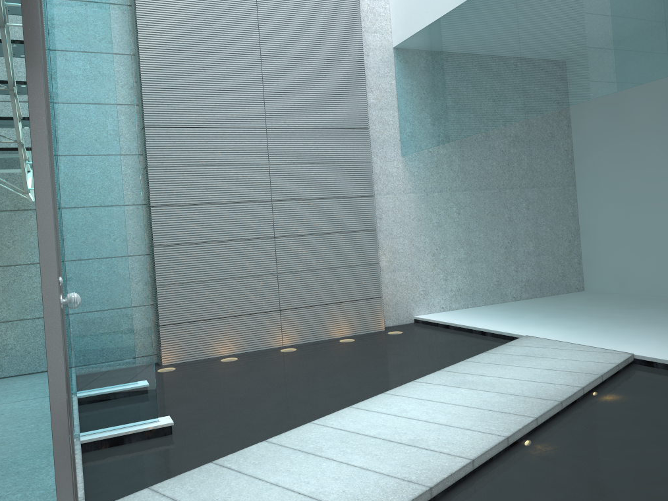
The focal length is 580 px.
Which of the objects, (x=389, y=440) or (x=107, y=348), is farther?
(x=107, y=348)

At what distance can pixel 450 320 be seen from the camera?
533cm

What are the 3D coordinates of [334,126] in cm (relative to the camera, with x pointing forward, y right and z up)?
(519, 1, 111)

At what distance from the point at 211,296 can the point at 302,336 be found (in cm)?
87

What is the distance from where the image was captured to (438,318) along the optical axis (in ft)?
18.0

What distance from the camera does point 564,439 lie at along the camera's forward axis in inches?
94.9

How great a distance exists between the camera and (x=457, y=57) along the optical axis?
4.79 metres

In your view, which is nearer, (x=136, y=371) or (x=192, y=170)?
(x=136, y=371)

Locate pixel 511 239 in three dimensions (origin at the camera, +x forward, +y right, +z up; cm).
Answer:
(626, 190, 11)

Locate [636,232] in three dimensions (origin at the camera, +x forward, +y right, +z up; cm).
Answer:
(601, 312, 18)

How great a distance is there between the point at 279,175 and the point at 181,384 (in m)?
1.96

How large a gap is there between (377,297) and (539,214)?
2299 mm

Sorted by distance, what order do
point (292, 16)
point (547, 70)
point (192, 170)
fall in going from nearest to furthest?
point (547, 70) < point (192, 170) < point (292, 16)

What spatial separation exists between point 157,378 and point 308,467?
2.26 m

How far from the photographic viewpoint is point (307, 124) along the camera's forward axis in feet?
16.7

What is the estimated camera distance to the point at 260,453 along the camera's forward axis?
2350 mm

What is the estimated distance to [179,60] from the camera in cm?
463

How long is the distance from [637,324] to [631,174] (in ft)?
7.19

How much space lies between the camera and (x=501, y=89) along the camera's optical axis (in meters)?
4.35

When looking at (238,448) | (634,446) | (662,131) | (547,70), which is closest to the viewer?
(634,446)

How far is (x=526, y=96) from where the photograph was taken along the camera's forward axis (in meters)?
4.13

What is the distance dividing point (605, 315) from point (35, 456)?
4343 millimetres
